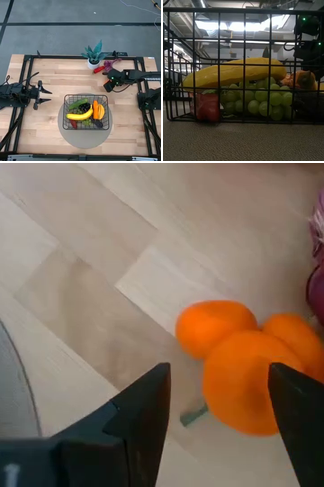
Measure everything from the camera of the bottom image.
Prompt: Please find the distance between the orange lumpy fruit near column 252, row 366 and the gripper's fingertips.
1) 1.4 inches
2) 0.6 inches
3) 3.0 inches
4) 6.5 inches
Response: 2) 0.6 inches

